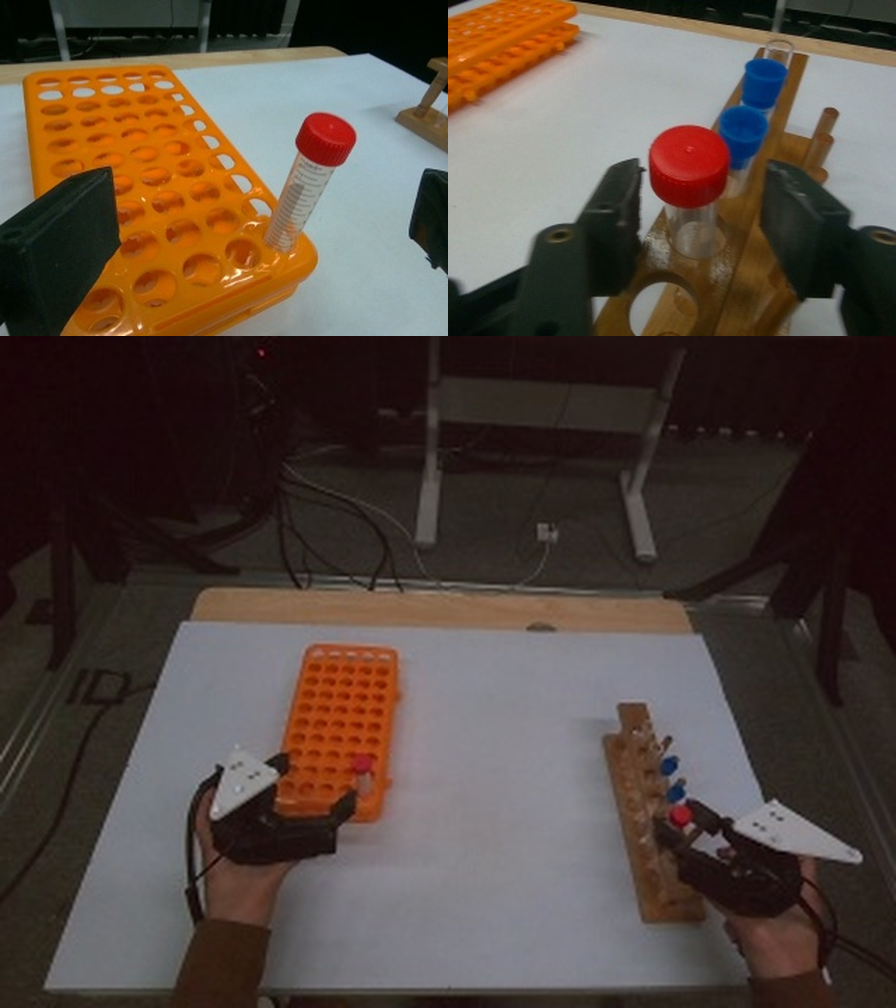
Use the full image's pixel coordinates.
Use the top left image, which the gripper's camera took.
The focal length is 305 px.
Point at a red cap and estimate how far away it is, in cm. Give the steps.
Pixel: (327, 139)
Endpoints: (301, 127), (349, 151)
Apparent size = √((349 − 301)² + (151 − 127)²) = 54 px
True size ≈ 1.9 cm
Depth = focal length × true size / apparent size = 305 × 1.9 / 54 = 10.7 cm
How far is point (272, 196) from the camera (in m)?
0.188
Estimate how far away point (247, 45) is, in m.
2.326
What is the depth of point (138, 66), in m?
0.292
